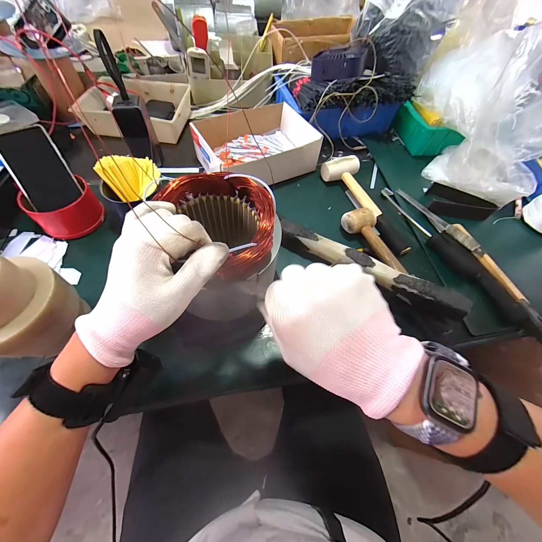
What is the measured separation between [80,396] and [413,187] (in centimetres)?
70.1

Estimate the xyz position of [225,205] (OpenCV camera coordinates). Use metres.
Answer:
(-0.061, -0.088, 0.324)

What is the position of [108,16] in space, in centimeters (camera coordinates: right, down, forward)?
(-62.2, -97.3, 91.2)

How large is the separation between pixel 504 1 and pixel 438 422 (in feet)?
3.576

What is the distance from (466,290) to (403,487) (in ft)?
3.131

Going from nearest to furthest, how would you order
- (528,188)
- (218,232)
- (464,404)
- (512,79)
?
(464,404) < (218,232) < (512,79) < (528,188)

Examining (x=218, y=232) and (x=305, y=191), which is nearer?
(x=218, y=232)

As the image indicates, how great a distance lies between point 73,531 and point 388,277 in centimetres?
128.6

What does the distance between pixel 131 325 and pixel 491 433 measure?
26.8 centimetres

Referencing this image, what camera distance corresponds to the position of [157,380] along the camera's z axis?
33.8 centimetres

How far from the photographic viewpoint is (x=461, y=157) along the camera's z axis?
0.537 m

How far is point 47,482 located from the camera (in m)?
0.183

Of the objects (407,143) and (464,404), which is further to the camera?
(407,143)

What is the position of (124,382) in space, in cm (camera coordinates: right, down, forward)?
(-14.5, 11.0, 23.7)

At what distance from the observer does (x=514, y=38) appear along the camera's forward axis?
426 mm

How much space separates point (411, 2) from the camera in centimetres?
52.6

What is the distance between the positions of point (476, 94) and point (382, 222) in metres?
0.330

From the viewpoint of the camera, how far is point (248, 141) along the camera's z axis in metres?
0.577

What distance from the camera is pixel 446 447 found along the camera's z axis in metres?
0.170

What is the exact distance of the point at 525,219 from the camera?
524mm

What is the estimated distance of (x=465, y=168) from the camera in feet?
1.737

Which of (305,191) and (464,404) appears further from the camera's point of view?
(305,191)

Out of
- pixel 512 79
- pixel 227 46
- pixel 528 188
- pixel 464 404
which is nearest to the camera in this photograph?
pixel 464 404
